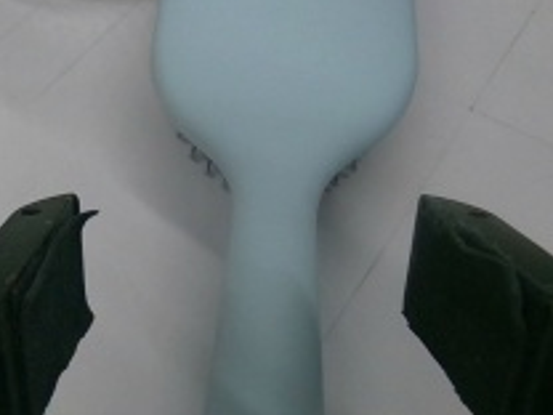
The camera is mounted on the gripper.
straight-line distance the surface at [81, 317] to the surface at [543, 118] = 15.9 cm.
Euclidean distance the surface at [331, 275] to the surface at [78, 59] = 11.3 cm.
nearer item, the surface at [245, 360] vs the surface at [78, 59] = The surface at [245, 360].
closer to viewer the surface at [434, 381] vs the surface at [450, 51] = The surface at [434, 381].
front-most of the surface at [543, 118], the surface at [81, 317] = The surface at [81, 317].
